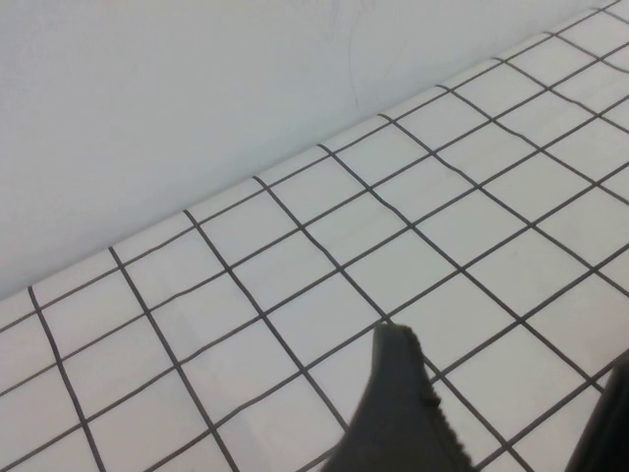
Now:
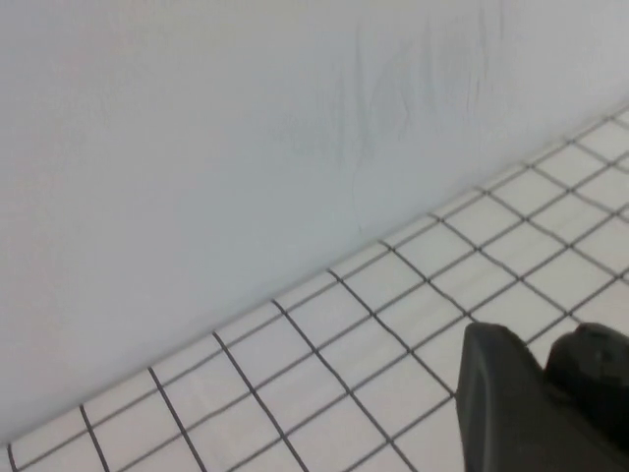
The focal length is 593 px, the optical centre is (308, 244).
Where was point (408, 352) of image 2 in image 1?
[408, 227]
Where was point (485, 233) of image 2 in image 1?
[498, 105]
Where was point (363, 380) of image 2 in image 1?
[356, 256]
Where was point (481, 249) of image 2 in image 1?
[495, 120]
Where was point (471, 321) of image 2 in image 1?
[481, 193]
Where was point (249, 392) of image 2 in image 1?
[223, 271]
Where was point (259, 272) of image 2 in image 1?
[238, 140]
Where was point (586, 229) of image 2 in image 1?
[617, 97]
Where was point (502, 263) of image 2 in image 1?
[519, 133]
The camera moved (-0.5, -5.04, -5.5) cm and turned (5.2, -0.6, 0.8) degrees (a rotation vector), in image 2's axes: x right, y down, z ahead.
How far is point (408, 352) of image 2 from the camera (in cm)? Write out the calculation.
Match in image 1: (408, 227)
Lens distortion: small
Without the rotation = (408, 227) rotated by (-5.2, 0.6, -0.8) degrees = (415, 279)
Disparity in y = 279 − 352 = -73 px
Pixels from centre = 279 − 244 = 35 px
Depth = (focal length × move down − pixels from centre × move ahead) / disparity = (593 × (-5.04) − 35 × (-5.5)) / (-73) = (-2988.72 − (-192.5)) / (-73) = -2796.22 / (-73) = 38.3 cm
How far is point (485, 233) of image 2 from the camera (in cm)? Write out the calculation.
Match in image 1: (498, 105)
Lens distortion: small
Without the rotation = (498, 105) rotated by (-5.2, 0.6, -0.8) degrees = (500, 158)
Disparity in y = 158 − 233 = -75 px
Pixels from centre = 158 − 244 = -86 px
Depth = (focal length × move down − pixels from centre × move ahead) / disparity = (593 × (-5.04) − (-86) × (-5.5)) / (-75) = (-2988.72 − 473) / (-75) = -3461.72 / (-75) = 46.2 cm
